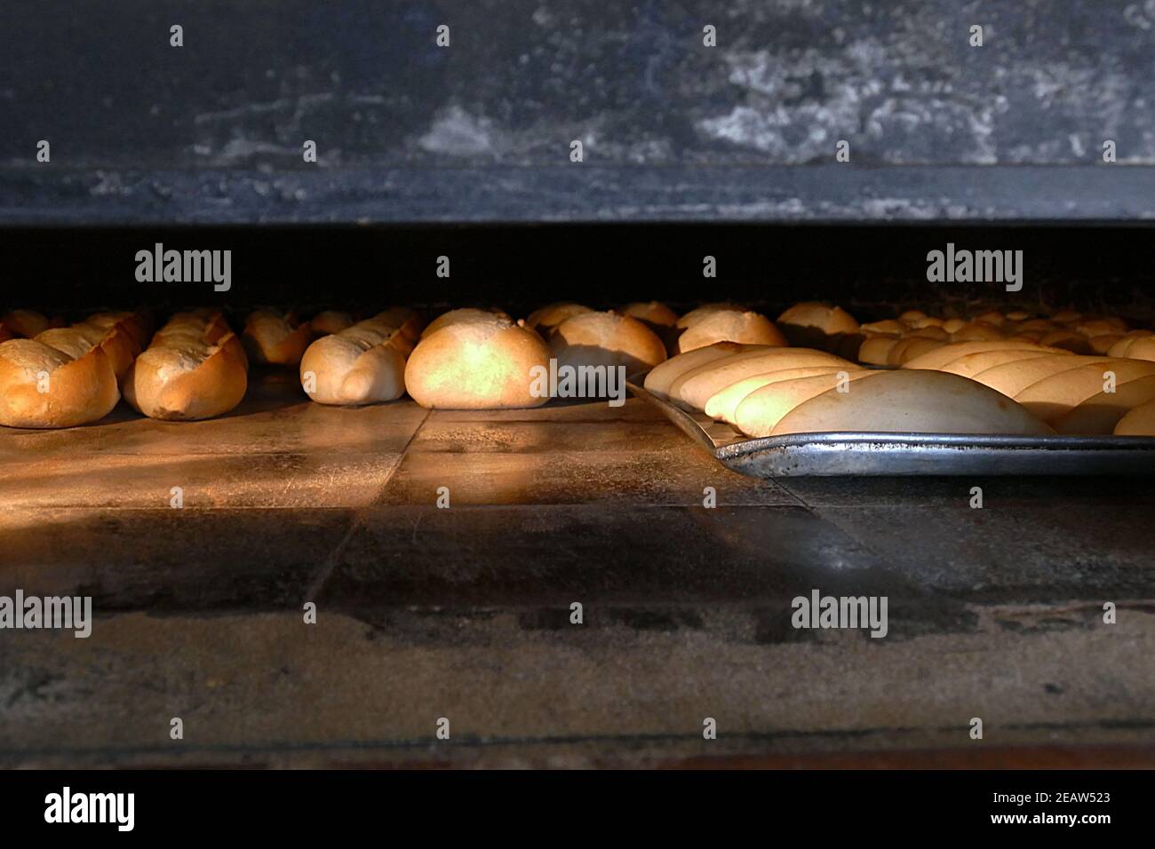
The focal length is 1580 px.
How far away from the viewer does the baked bread loaf @ x=905, y=407 sit? No need to be exact.
Answer:
89 centimetres
depth of the golden brown bread roll @ x=477, y=365
No need to be exact.
Answer:
113 centimetres
how far between the golden brown bread roll @ x=477, y=365 and the baked bread loaf @ x=905, y=407
No need to be exact.
Answer:
35 centimetres
